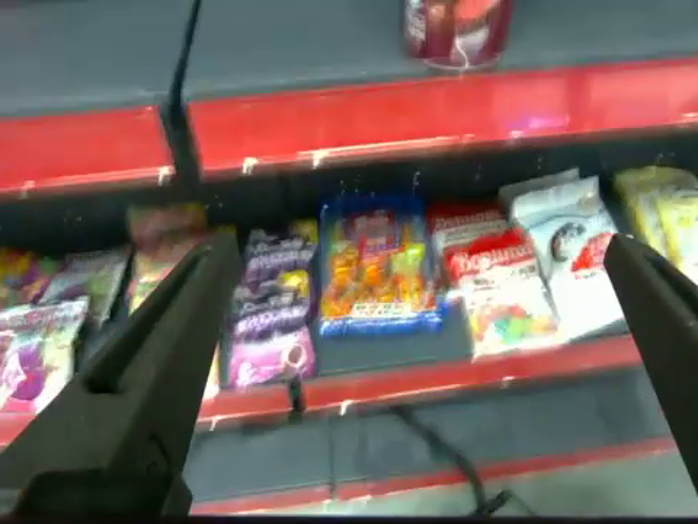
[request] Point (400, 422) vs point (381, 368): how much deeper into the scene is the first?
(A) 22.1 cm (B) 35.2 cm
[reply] (B) 35.2 cm
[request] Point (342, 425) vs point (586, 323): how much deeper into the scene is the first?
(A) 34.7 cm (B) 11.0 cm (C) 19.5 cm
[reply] (A) 34.7 cm
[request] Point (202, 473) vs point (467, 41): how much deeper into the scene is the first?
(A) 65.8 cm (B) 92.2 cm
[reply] (A) 65.8 cm
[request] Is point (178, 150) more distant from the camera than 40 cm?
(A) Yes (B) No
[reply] (B) No
